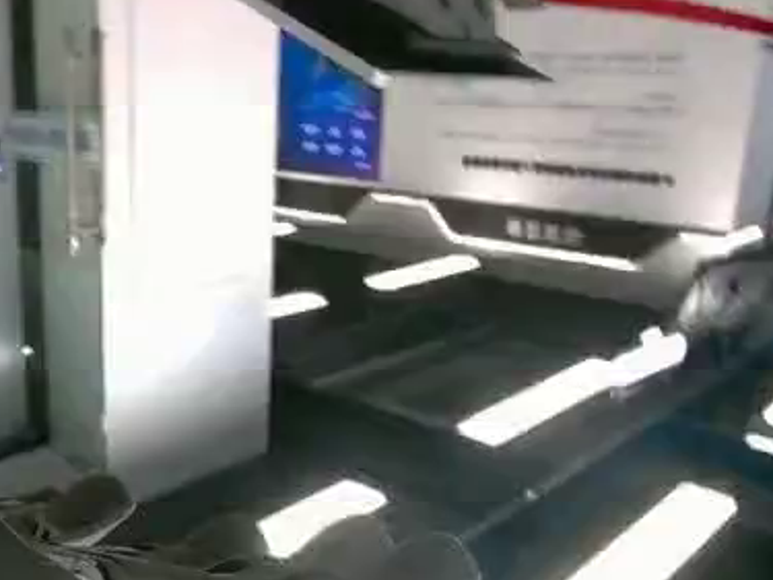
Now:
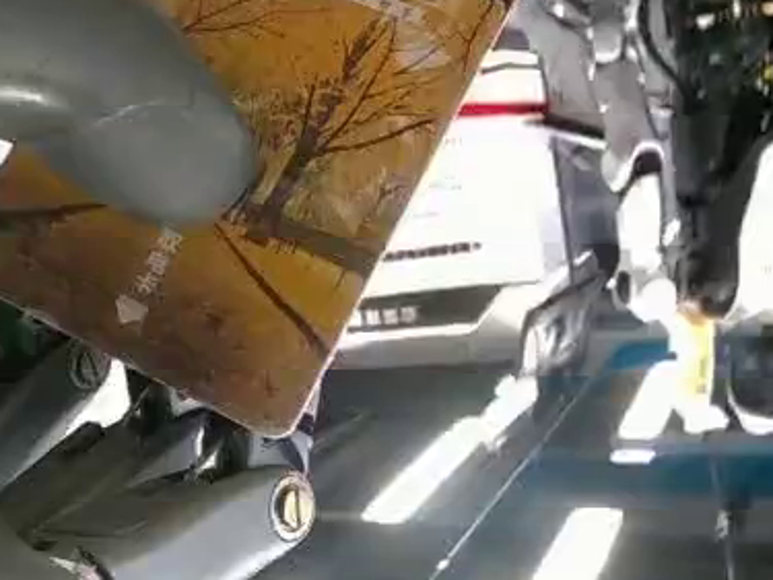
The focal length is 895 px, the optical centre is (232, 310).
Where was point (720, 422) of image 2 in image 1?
out of view
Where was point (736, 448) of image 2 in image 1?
out of view
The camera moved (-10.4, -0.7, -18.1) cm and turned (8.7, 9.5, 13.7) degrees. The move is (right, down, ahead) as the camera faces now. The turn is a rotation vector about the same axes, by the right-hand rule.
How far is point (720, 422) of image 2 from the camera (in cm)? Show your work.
Match in image 1: out of view, so can't triangulate
Depth ≈ 208.3 cm
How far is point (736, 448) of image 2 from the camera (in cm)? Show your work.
Match in image 1: out of view, so can't triangulate
Depth ≈ 403.7 cm
